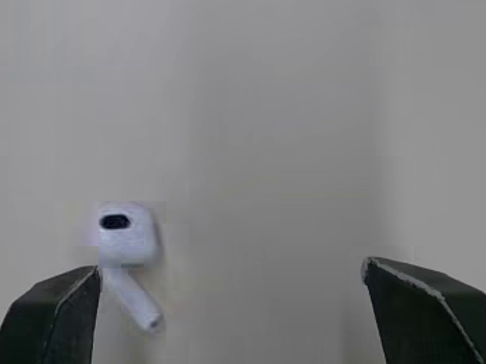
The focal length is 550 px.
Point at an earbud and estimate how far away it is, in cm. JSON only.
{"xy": [124, 236], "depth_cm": 13.0}
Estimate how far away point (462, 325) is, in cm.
6.9
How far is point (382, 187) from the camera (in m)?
0.134
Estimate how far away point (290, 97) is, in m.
0.131
